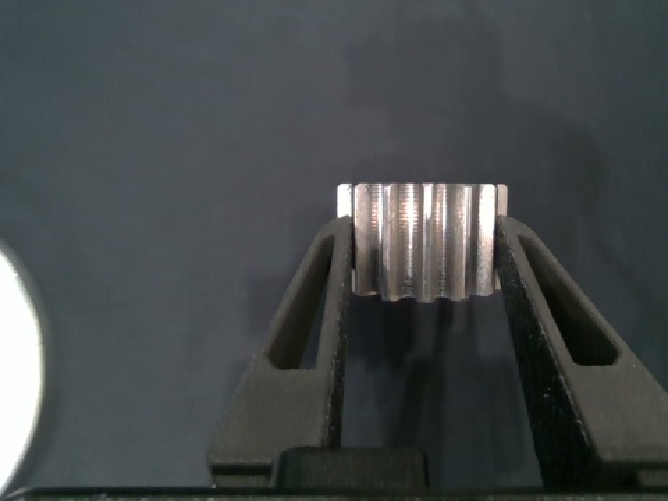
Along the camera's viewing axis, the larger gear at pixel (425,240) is 11.2 centimetres out.
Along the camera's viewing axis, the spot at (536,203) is 17.0 centimetres out.
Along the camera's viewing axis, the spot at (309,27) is 17.2 centimetres out.
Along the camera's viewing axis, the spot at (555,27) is 17.3 centimetres out.
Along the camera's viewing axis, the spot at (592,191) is 17.0 centimetres out.
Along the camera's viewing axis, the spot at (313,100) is 17.1 centimetres out.
